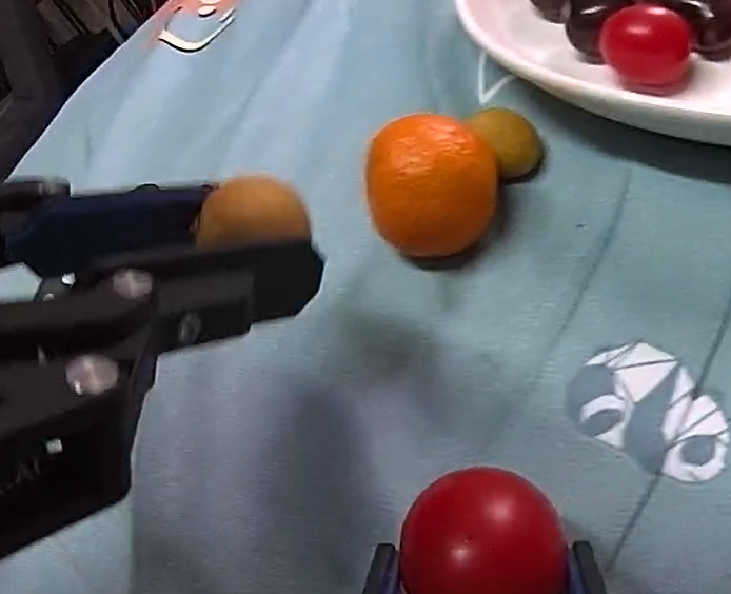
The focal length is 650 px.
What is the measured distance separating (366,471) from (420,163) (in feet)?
0.299

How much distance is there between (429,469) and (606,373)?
5.5cm

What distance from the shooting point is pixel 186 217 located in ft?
0.480

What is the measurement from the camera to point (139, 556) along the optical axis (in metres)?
0.197

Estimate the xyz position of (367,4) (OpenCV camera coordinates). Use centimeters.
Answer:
(-0.5, -16.8, 34.6)

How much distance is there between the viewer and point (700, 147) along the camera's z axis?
18.8 centimetres

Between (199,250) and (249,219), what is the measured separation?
0.022 meters

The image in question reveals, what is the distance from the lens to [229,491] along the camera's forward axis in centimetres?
19.6

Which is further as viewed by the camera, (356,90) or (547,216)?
(356,90)

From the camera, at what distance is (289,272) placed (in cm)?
13.2

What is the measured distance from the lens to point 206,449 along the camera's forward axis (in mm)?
209

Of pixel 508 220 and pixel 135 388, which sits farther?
pixel 508 220

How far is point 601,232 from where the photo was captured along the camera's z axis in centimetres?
19.1

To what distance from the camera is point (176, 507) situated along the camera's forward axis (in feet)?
0.660

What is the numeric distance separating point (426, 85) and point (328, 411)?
153mm

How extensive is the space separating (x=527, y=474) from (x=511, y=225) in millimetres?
86

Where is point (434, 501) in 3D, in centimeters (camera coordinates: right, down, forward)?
(1.2, 3.5, 10.8)

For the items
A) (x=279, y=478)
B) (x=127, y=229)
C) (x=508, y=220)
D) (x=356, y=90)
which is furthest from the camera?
(x=356, y=90)

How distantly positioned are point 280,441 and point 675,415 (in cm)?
11.8

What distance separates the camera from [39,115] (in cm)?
183.8

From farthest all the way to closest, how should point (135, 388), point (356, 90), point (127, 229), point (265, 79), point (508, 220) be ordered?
point (265, 79), point (356, 90), point (508, 220), point (127, 229), point (135, 388)

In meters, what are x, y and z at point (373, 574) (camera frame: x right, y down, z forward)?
(0.000, 0.047, 0.104)

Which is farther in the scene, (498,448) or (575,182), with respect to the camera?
(575,182)
